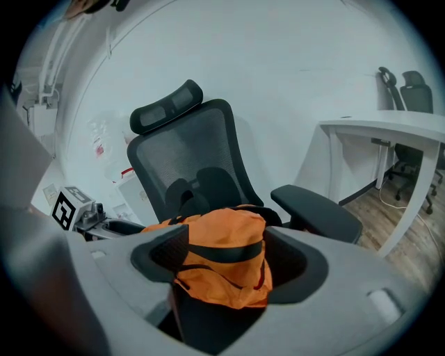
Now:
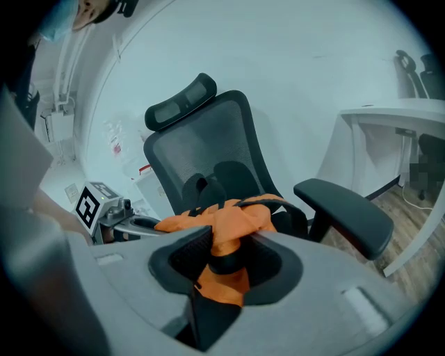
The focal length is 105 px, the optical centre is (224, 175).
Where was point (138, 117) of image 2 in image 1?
[123, 118]
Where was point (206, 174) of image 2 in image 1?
[188, 179]
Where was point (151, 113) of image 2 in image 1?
[136, 116]
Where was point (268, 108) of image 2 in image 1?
[251, 118]
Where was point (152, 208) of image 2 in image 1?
[134, 213]
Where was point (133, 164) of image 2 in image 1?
[115, 166]
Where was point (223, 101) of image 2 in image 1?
[208, 108]
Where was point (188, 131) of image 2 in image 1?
[173, 136]
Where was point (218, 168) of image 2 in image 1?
[201, 174]
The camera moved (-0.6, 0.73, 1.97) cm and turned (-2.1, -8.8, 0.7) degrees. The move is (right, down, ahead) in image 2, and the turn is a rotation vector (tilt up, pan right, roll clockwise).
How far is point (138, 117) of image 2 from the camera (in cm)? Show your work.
Match in image 1: (123, 118)
Lens distortion: too large to triangulate
Depth ≈ 60.5 cm
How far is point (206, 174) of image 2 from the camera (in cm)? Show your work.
Match in image 1: (188, 179)
Lens distortion: small
Without the rotation = (188, 179) rotated by (2.1, 8.8, -0.7) degrees = (205, 175)
Parallax in x = 205 − 206 = -1 px, too small to triangulate
Depth ≈ 44.1 cm
